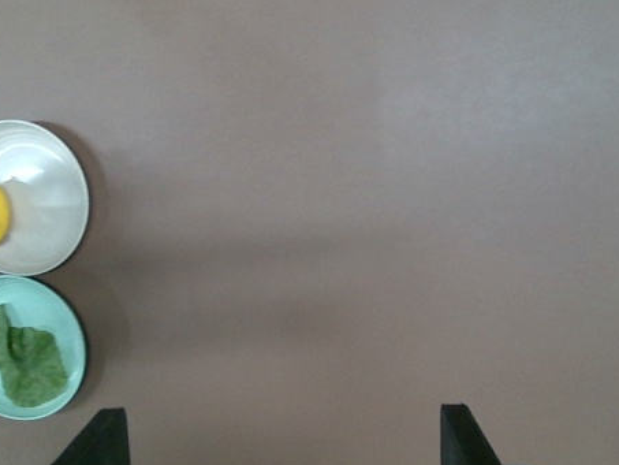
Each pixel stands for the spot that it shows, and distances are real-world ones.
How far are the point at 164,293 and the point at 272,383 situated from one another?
0.180m

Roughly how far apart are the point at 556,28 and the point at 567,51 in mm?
28

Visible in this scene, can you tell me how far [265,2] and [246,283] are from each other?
13.30 inches

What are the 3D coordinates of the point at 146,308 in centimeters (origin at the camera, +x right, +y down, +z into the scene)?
(-21.1, 9.8, 69.4)

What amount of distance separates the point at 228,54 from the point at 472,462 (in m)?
0.589

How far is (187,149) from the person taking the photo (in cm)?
65.2

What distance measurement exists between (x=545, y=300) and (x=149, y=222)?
48.9cm

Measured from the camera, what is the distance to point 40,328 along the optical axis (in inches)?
27.88

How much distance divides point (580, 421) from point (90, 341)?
2.045 ft

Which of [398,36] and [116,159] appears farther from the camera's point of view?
[116,159]

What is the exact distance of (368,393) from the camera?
0.657 meters

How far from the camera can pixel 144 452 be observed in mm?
725

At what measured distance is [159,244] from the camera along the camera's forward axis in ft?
2.222

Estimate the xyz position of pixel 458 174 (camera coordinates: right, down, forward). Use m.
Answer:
(0.170, -0.067, 0.599)

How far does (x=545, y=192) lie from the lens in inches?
23.05

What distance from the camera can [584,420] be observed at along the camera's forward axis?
615 millimetres

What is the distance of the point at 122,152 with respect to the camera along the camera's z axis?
0.668m

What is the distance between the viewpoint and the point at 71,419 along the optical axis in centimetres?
73.7

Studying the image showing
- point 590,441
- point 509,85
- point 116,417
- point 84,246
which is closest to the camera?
point 116,417

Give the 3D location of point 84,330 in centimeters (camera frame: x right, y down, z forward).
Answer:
(-30.1, 13.0, 71.3)

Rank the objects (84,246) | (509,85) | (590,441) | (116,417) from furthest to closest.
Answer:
(84,246) > (590,441) > (509,85) > (116,417)

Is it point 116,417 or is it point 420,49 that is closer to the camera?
point 116,417

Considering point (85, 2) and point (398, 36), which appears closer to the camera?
point (398, 36)
